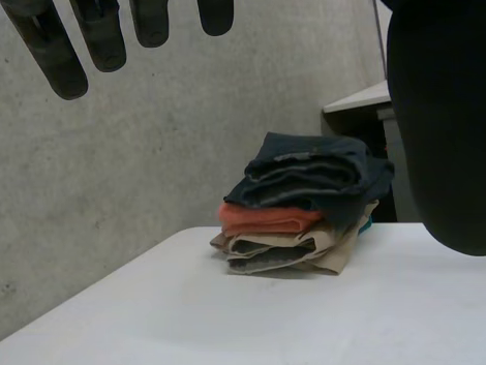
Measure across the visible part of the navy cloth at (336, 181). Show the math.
Physical span ≈ 21.9 cm
Endpoints: (253, 161), (386, 194)
Span in pixels = √((386 - 253)² + (194 - 161)²) = 137 px
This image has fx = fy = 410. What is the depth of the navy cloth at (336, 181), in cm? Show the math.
Distance = focal length × physical span / span in pixels = 410 × 21.9 / 137 = 65.5 cm
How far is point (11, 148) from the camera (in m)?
0.700
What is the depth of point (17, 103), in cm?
71.2
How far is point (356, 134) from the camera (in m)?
1.993
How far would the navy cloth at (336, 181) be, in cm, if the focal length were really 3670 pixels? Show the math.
Distance = focal length × physical span / span in pixels = 3670 × 21.9 / 137 = 586.7 cm
